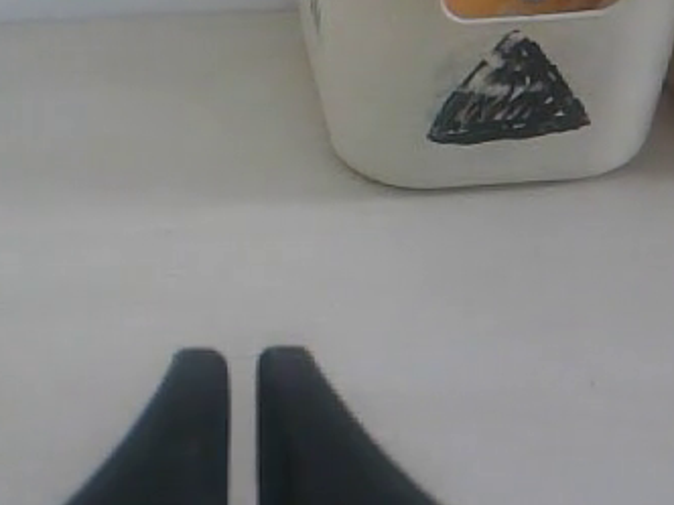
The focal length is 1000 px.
**Question:** How far away from the viewer does the point at (x=449, y=327) sit? [cm] No need to be exact.
**Answer:** 40 cm

**Question:** Which of the two, the point at (x=130, y=291) or the point at (x=84, y=441), is further from the camera?
**Answer:** the point at (x=130, y=291)

**Question:** Guess how far the point at (x=234, y=1) is from the lens. [cm] No need to be exact.
**Answer:** 66 cm

**Question:** How far from the camera would you say the point at (x=670, y=262) is? [cm] No need to be exact.
**Answer:** 44 cm

**Question:** Compute the norm of the vector from the point at (x=431, y=41) to the point at (x=234, y=1). [cm] No need to be exact.
**Answer:** 27 cm

**Question:** What distance separates the point at (x=670, y=262) from the point at (x=84, y=441)? [cm] No need to be exact.
**Answer:** 25 cm

**Question:** depth of the point at (x=33, y=272)
[cm] No need to be exact.
**Answer:** 43 cm

